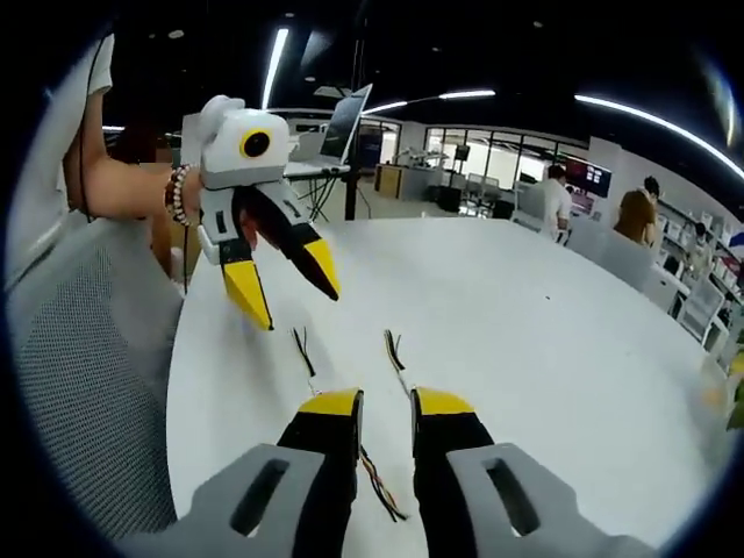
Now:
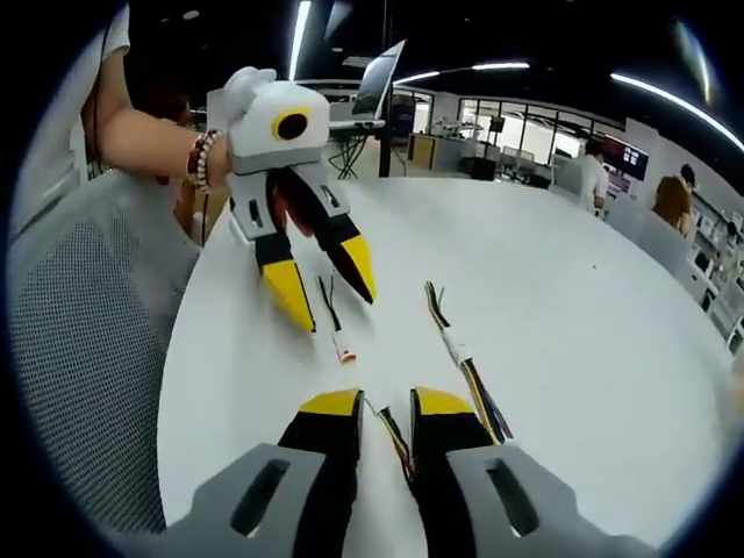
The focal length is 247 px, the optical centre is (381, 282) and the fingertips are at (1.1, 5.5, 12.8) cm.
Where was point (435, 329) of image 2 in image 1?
[392, 370]
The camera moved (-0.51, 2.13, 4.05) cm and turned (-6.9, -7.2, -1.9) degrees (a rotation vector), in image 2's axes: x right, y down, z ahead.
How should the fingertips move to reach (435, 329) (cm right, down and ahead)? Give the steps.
In image 1: (392, 370)
Lens distortion: small
Without the rotation = (392, 370) rotated by (6.9, 7.2, 1.9) degrees = (420, 339)
Shift in x = 420 - 435 = -15 px
Pixels from centre = 420 - 381 = 39 px
Depth = (focal length · move right - pixels from centre · move ahead) / shift = (247 · (-0.51) - 39 · 4.05) / (-15) = (-125.97 - 157.95) / (-15) = -283.92 / (-15) = 18.9 cm
Right of the camera ≈ 4.3 cm
Down from the camera ≈ 3.7 cm
From the fingertips = (right, down, depth) - fingertips = (4.3, 3.7, 18.9) - (1.1, 5.5, 12.8) = (3.2, -1.8, 6.1) cm
Would the fingertips close on that exact spot? no
